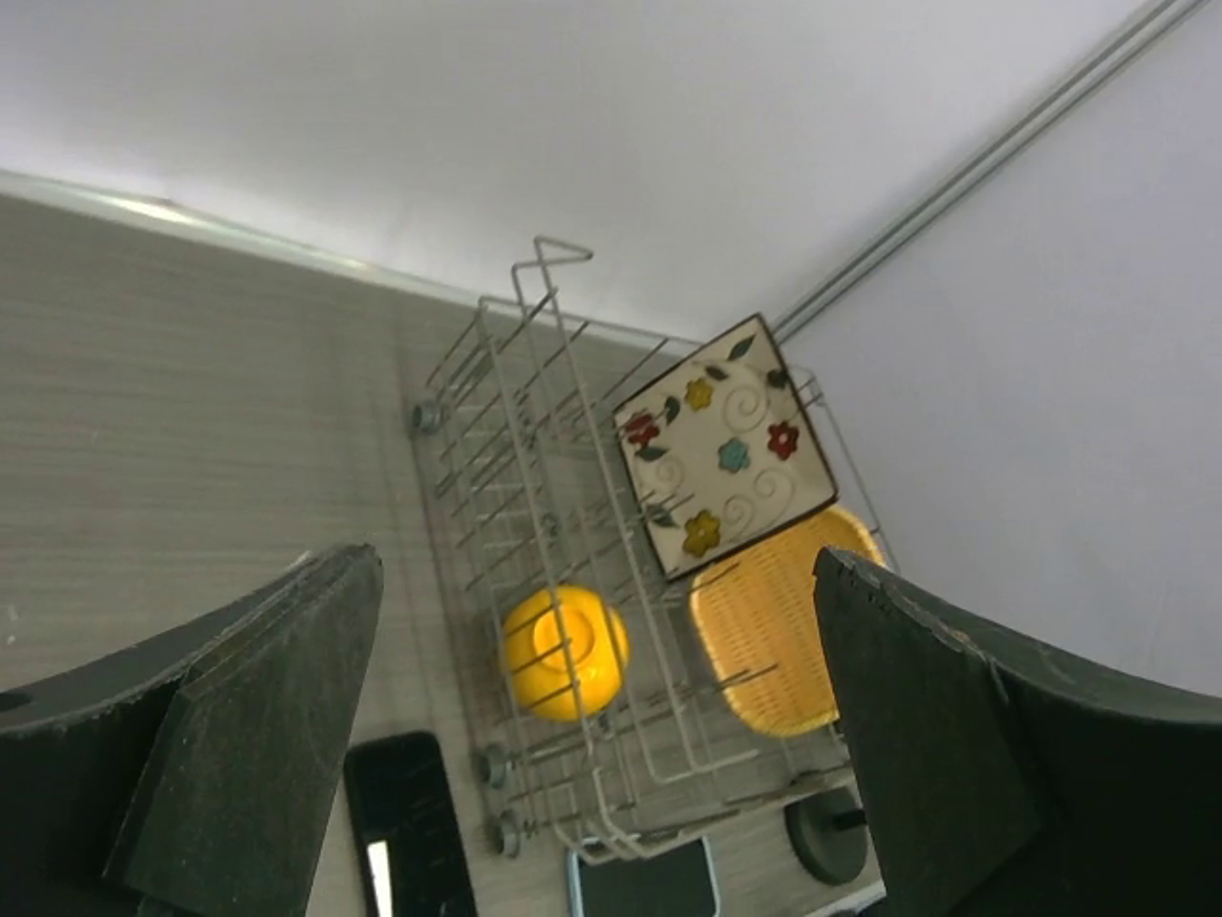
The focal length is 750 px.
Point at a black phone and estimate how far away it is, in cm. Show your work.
Position in the image: (401, 803)
Edges: (356, 840), (457, 822)
Size in pixels = √((457 − 356)² + (840 − 822)²) = 103 px
Physical size ≈ 7.6 cm
Distance = focal length × physical size ÷ size in pixels = 750 × 7.6 ÷ 103 = 55.3 cm
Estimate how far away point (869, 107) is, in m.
0.826
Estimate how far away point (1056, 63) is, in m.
0.835
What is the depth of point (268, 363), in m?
0.686
